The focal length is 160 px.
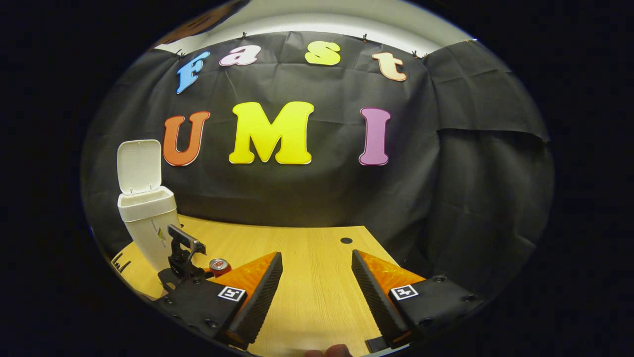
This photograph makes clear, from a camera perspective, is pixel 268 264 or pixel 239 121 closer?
pixel 268 264

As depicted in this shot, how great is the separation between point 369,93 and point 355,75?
14.7 cm

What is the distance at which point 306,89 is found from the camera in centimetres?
62.0

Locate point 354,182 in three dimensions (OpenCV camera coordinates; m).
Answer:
(0.171, -0.006, 0.733)

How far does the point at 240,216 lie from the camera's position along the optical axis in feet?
2.355

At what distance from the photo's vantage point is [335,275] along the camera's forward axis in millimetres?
433

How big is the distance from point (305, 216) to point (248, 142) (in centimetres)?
47.5

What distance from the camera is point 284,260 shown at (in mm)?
499

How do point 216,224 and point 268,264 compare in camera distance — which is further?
point 216,224

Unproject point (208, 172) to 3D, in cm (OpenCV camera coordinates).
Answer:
(-51.5, -5.6, 61.8)

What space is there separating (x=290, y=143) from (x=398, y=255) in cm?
101.8

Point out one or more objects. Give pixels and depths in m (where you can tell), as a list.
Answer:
- bin [148,223]
- can [219,265]: 0.291 m

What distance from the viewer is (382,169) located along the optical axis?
2.411 ft

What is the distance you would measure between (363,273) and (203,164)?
30.73 inches

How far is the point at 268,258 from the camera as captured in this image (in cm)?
13.0

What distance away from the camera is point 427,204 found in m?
0.782

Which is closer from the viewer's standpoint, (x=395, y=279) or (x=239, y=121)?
(x=395, y=279)

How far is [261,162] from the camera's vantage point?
25.44 inches
